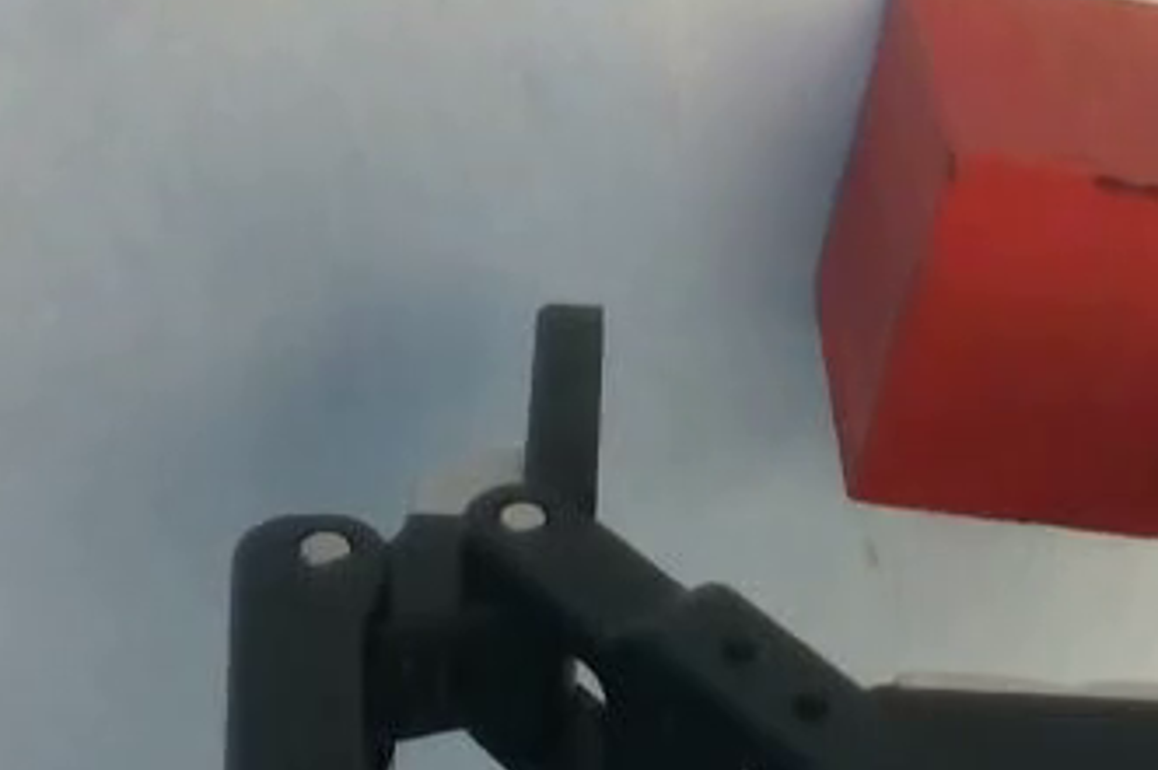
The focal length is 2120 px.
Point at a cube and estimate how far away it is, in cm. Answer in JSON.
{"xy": [1086, 232], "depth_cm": 24.0}
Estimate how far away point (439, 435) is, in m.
0.315
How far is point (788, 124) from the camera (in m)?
0.286
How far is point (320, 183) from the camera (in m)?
0.287
